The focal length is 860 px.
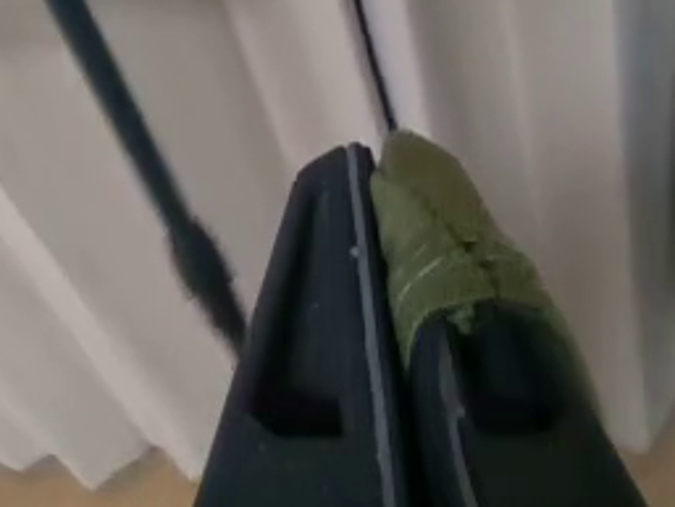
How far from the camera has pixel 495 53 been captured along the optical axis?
75.5 centimetres

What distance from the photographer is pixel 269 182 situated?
0.871 m

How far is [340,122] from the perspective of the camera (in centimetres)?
80.0

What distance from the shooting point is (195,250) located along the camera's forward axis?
524 millimetres

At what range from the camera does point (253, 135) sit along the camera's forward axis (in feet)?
2.766

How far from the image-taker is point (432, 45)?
0.717 m

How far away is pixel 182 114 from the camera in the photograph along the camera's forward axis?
31.36 inches

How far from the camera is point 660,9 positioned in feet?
2.215

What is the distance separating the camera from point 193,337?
1.137 metres
